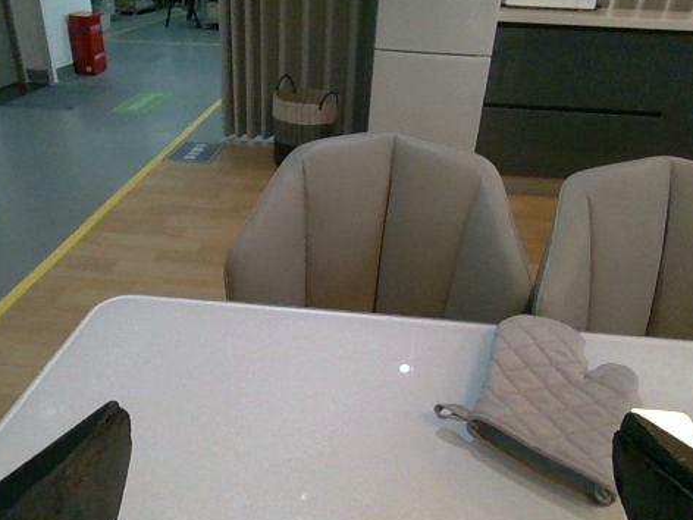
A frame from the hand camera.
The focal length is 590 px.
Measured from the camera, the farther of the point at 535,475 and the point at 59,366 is the point at 59,366.
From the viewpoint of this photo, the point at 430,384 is 0.662 meters away.
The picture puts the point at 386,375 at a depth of 0.673 meters.
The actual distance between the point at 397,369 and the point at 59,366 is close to 0.395 meters.
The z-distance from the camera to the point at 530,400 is 0.594 meters.
